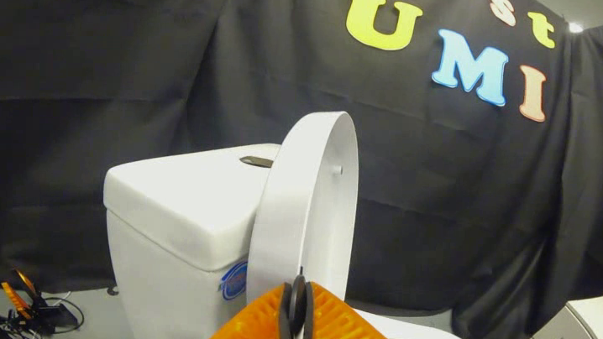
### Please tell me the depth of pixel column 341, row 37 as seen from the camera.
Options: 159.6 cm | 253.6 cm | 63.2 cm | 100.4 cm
100.4 cm

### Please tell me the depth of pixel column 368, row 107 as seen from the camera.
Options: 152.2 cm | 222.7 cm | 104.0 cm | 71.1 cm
104.0 cm

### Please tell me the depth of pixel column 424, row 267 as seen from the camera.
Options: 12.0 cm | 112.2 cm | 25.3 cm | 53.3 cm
112.2 cm

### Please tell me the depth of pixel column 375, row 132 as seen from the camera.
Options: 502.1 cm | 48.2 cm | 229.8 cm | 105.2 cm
105.2 cm

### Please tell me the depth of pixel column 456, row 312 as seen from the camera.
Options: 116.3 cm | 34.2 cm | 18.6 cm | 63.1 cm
116.3 cm

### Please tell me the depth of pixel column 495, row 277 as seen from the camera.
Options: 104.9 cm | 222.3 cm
104.9 cm

